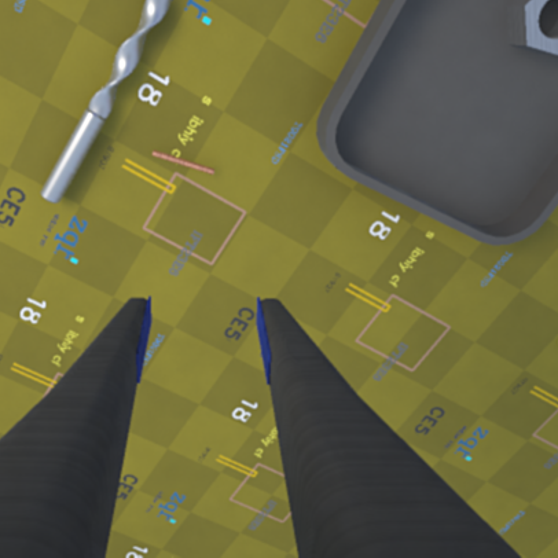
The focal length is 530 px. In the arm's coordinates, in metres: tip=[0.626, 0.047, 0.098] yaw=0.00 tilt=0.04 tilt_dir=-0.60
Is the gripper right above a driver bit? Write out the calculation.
Driver bit: pixel (183, 162)
Going straight down, the gripper lands at: (196, 170)
Offset right in the picture ~ -0.007 m
Offset up in the picture ~ 0.005 m
Picture right, in the arm's axes = (cos(yaw), sin(yaw)) = (cos(0.00), sin(0.00)) = (1.000, 0.000)
Picture up, in the arm's axes = (-sin(yaw), cos(yaw)) = (0.000, 1.000)
Move = offset right * picture right + offset up * picture up = -0.007 * (1.000, 0.000) + 0.005 * (0.000, 1.000) = (-0.007, 0.005) m
New position = tip + move = (0.626, 0.047) + (-0.007, 0.005) = (0.619, 0.052) m
Length of the move = sqrt((-0.007)**2 + 0.005**2) = 0.009 m
Lined up (within 0.02 m)? 0.009 < 0.02, so yes
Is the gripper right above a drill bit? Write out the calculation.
Drill bit: pixel (103, 101)
Going straight down, the gripper lands at: (196, 170)
Offset right in the picture ~ -0.048 m
Offset up in the picture ~ 0.039 m
Picture right, in the arm's axes = (cos(yaw), sin(yaw)) = (cos(0.00), sin(0.00)) = (1.000, 0.000)
Picture up, in the arm's axes = (-sin(yaw), cos(yaw)) = (0.000, 1.000)
Move = offset right * picture right + offset up * picture up = -0.048 * (1.000, 0.000) + 0.039 * (0.000, 1.000) = (-0.048, 0.039) m
New position = tip + move = (0.626, 0.047) + (-0.048, 0.039) = (0.578, 0.086) m
Length of the move = sqrt((-0.048)**2 + 0.039**2) = 0.062 m
Lined up (within 0.02 m)? 0.062 >= 0.02, so no
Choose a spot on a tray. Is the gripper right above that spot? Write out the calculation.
Tray: pixel (483, 91)
Going straight down, the gripper lands at: (196, 170)
Offset right in the picture ~ 0.151 m
Offset up in the picture ~ 0.044 m
Picture right, in the arm's axes = (cos(yaw), sin(yaw)) = (cos(0.00), sin(0.00)) = (1.000, 0.000)
Picture up, in the arm's axes = (-sin(yaw), cos(yaw)) = (0.000, 1.000)
Move = offset right * picture right + offset up * picture up = 0.151 * (1.000, 0.000) + 0.044 * (0.000, 1.000) = (0.151, 0.044) m
New position = tip + move = (0.626, 0.047) + (0.151, 0.044) = (0.777, 0.091) m
Length of the move = sqrt(0.151**2 + 0.044**2) = 0.157 m
Lined up (within 0.02 m)? 0.157 >= 0.02, so no
